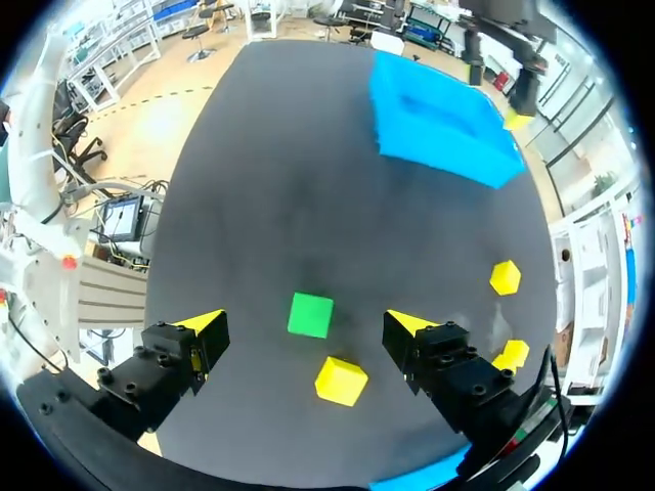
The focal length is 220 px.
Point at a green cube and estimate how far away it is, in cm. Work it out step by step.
Location: (310, 315)
Edge pixels: (290, 312), (331, 319)
Span in the image = √((331 − 290)² + (319 − 312)²) = 42 px
Real span ≈ 3.0 cm
Distance = focal length × real span / span in the image = 220 × 3.0 / 42 = 15.7 cm
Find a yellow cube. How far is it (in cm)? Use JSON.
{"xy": [340, 380], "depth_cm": 13.6}
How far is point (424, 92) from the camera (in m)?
0.269
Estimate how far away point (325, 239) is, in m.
0.196
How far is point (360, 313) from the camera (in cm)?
17.9
